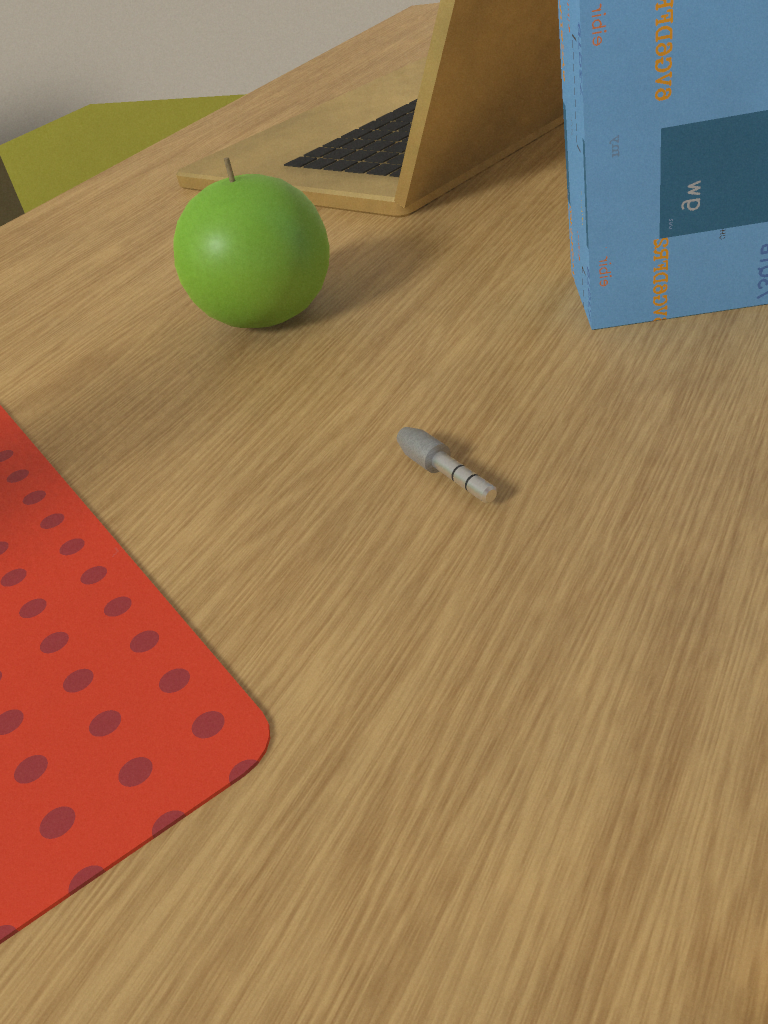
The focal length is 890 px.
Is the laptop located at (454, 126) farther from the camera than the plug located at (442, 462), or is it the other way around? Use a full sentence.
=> Comparing the laptop located at (454, 126) with the plug located at (442, 462), the object at greater depth is the laptop.
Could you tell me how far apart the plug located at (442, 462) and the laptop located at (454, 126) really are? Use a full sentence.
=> The direct distance between the plug located at (442, 462) and the laptop located at (454, 126) works out to 27.2 cm.
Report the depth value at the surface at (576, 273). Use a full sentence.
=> The surface at (576, 273) lies at roughly 39.9 cm from the camera.
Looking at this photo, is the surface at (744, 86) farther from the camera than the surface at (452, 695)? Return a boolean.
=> True
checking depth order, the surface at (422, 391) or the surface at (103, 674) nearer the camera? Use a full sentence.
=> Comparing how far the surface at (422, 391) and the surface at (103, 674) are from the camera, the nearer is the surface at (103, 674).
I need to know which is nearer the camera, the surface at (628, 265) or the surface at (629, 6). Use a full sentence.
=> Between the surface at (628, 265) and the surface at (629, 6), the one that comes first in depth is the surface at (629, 6).
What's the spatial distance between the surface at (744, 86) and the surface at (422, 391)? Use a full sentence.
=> The Euclidean distance from the surface at (744, 86) to the surface at (422, 391) measures 15.7 cm.
